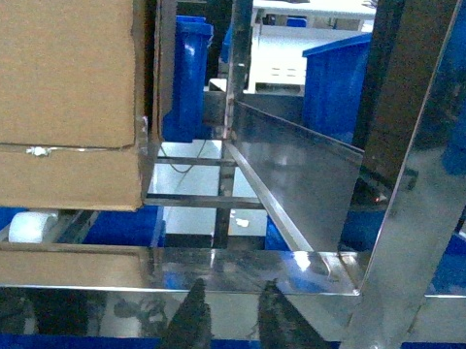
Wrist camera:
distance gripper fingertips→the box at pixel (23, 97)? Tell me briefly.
roughly 0.203 m
